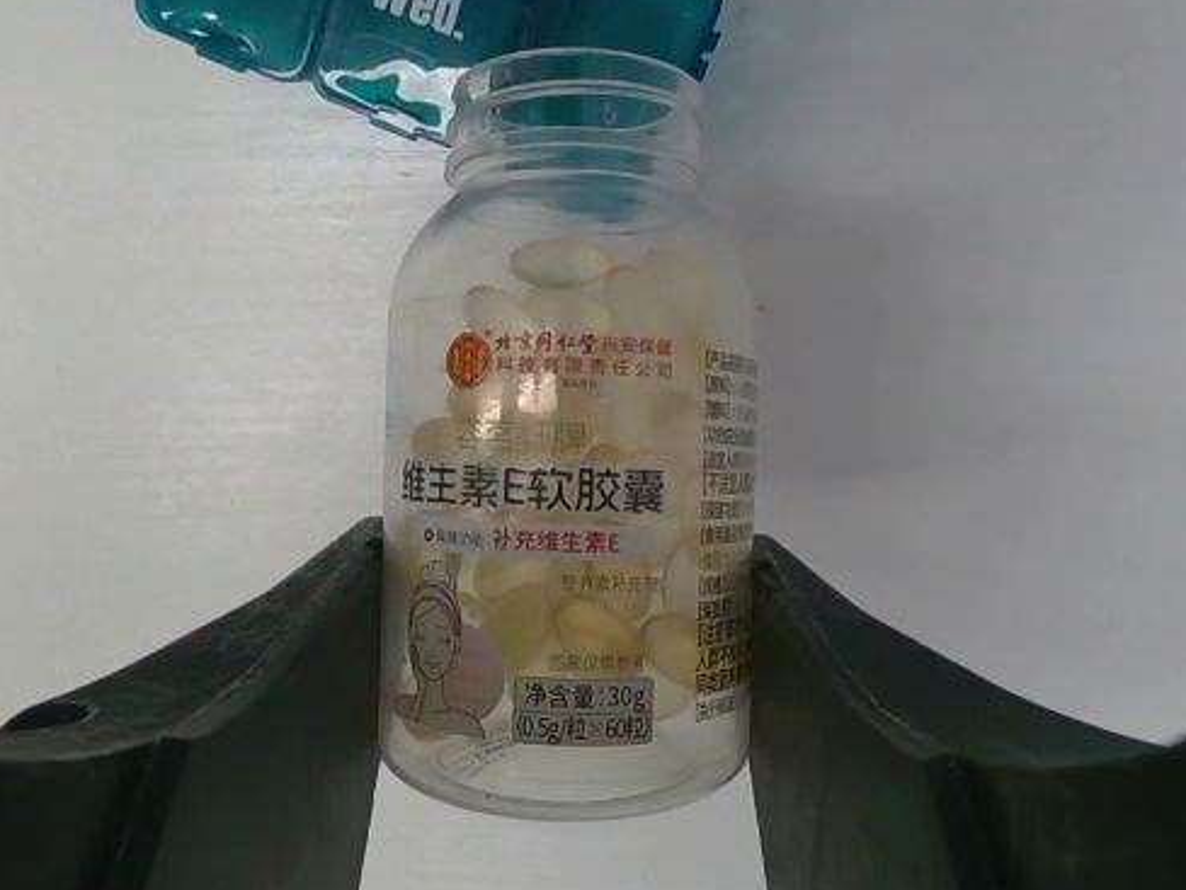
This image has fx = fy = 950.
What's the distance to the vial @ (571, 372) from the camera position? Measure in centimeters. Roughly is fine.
Maybe 11 cm.
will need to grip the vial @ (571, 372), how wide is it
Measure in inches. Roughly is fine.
Best guess: 2 in.
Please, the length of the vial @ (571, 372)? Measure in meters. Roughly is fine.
Best guess, 0.09 m.
